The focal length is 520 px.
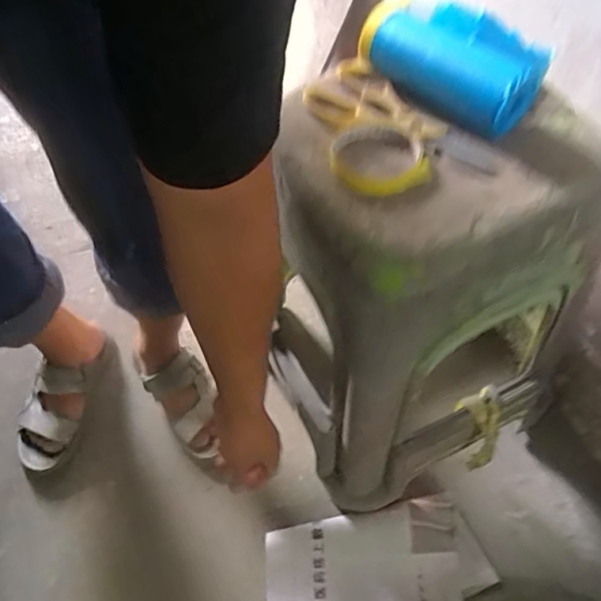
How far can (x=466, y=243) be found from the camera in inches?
17.64

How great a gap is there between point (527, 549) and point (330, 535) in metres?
0.30

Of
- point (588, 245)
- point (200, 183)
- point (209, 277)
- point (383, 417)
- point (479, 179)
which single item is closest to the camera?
point (200, 183)

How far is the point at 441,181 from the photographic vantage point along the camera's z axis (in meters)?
0.47

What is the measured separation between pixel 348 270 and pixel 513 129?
214 mm

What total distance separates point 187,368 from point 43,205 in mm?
651

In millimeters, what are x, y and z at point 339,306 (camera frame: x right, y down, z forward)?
(38, 6, 506)

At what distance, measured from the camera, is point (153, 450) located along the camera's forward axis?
2.939 ft

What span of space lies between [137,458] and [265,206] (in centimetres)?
64.3

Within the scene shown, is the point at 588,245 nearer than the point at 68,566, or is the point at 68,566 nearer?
the point at 588,245

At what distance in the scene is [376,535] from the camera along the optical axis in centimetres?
77.1

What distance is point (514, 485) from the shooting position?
0.82 metres

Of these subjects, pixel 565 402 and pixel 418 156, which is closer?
pixel 418 156

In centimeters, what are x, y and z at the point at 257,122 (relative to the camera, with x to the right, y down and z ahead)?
(-2.6, -10.8, 31.9)

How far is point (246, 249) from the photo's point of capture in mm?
412

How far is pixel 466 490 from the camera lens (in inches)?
32.21

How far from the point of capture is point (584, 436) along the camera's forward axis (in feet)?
2.74

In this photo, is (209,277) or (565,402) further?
(565,402)

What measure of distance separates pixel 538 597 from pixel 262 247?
27.16 inches

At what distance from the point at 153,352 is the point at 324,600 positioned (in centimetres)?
44.8

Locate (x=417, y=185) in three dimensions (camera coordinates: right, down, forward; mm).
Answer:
(106, -104, 473)

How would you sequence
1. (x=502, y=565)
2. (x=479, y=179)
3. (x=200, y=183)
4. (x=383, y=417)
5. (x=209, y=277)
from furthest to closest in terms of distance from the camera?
(x=502, y=565)
(x=383, y=417)
(x=479, y=179)
(x=209, y=277)
(x=200, y=183)

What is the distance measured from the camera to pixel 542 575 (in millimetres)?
771
